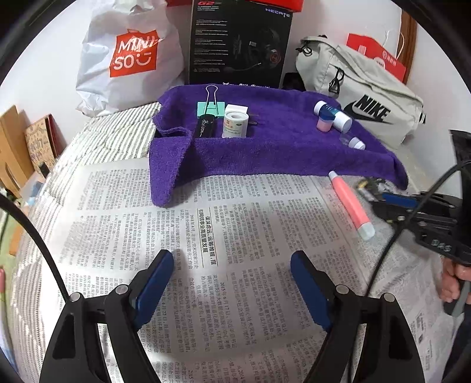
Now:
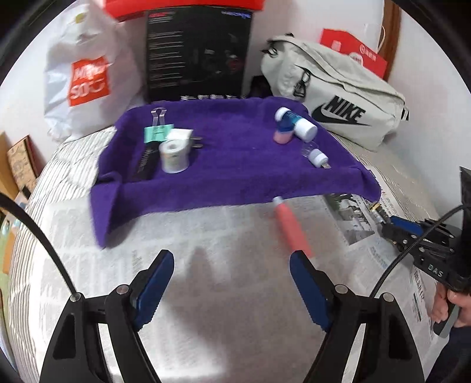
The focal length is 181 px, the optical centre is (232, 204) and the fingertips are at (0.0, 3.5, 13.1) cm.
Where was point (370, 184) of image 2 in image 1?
[401, 172]
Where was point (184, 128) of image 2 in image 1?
[239, 105]
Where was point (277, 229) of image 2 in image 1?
[337, 199]
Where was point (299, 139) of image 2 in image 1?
[337, 130]
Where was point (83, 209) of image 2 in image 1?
[129, 170]
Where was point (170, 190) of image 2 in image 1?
[241, 152]
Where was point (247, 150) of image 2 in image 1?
[296, 132]
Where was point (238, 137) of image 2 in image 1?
[285, 121]
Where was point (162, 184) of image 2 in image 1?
[234, 144]
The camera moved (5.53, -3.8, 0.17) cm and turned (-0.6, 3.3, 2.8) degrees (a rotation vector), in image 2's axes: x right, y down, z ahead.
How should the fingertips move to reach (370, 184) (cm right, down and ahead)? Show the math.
In image 1: (401, 172)
Lens distortion: too large to triangulate
Depth by eye ≈ 20.5 cm
Right of the camera ≈ 20.0 cm
Down from the camera ≈ -2.9 cm
Offset = (right, down, depth) − fingertips = (20.0, -2.9, 20.5) − (0.0, 3.5, 13.1) = (20.0, -6.4, 7.4) cm
Between the fingers? no
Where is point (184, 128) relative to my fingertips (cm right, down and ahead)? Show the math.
In image 1: (239, 105)
Lens distortion: too large to triangulate
Depth by eye ≈ 27.2 cm
Right of the camera ≈ -7.9 cm
Down from the camera ≈ -12.7 cm
Offset = (right, down, depth) − fingertips = (-7.9, -12.7, 27.2) − (0.0, 3.5, 13.1) = (-7.9, -16.2, 14.1) cm
Between the fingers? no
